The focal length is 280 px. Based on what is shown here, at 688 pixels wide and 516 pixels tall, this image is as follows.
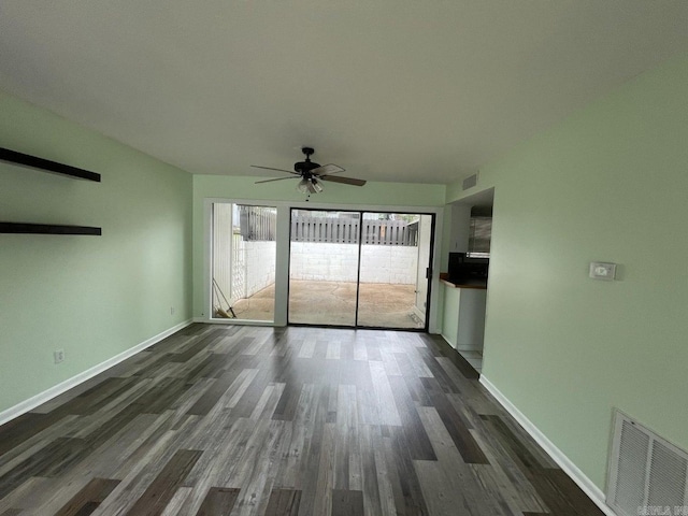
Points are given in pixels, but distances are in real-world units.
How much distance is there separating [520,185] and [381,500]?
263 cm

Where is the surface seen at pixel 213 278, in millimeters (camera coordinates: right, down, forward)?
(-2196, 352, 4758)

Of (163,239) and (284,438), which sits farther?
(163,239)

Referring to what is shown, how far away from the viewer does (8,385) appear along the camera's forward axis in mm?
2119

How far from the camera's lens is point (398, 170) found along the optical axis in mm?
3742

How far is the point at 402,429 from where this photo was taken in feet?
7.20

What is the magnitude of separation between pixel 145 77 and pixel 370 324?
4.36 metres

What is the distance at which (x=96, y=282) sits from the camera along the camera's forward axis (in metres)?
2.83

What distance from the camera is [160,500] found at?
1528 mm

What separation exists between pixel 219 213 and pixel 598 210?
4905 millimetres

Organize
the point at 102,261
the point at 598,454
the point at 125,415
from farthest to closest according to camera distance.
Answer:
the point at 102,261 > the point at 125,415 > the point at 598,454

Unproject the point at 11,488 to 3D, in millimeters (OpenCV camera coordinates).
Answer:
(-1834, 1271, 1560)

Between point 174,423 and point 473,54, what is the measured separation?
3.09m

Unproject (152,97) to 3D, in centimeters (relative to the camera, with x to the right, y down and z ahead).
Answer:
(-133, -112, 197)

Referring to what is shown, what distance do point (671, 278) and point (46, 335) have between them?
4191 mm

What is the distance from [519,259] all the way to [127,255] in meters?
4.11

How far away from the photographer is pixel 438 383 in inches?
117

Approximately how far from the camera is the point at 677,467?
1.28 meters

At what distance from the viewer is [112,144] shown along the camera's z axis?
295cm

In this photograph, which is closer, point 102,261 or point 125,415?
point 125,415

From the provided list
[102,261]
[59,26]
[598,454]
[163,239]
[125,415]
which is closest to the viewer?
[59,26]

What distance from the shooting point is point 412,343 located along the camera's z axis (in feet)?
13.6
